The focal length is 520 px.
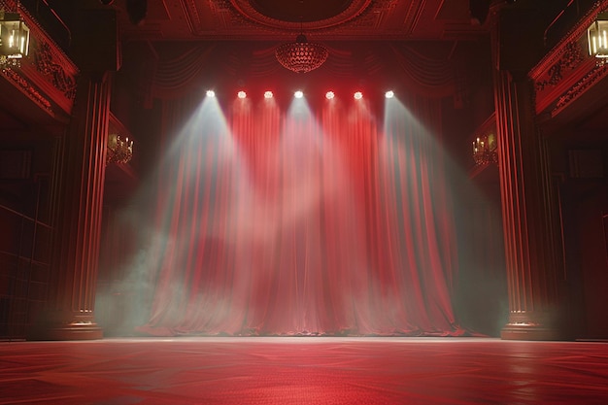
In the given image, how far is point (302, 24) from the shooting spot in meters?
6.30

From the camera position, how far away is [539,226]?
183 inches

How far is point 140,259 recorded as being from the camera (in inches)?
265

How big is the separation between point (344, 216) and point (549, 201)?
102 inches

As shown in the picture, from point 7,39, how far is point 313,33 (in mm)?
3582

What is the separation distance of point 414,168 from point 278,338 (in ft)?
9.57

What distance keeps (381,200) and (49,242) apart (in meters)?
3.91

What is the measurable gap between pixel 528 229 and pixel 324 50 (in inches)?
109

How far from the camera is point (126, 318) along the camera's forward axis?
6.41 m

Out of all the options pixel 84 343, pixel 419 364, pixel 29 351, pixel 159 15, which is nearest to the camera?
pixel 419 364

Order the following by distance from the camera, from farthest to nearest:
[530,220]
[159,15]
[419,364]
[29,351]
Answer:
[159,15] → [530,220] → [29,351] → [419,364]

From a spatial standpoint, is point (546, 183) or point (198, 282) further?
point (198, 282)

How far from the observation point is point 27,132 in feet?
18.4

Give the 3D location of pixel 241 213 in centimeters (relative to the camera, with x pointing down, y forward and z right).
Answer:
(14, 674, -81)

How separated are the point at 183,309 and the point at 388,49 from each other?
4173 mm

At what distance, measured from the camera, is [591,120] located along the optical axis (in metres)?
4.99

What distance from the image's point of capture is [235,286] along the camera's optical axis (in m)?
6.50

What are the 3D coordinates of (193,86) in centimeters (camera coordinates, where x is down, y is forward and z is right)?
(-150, 678, -143)

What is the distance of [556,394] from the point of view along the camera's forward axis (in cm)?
102

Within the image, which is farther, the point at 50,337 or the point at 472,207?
the point at 472,207

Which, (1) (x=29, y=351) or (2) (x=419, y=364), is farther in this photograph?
(1) (x=29, y=351)

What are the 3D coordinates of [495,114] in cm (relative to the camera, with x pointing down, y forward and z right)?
(-88, 519, 190)

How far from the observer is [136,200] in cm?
696
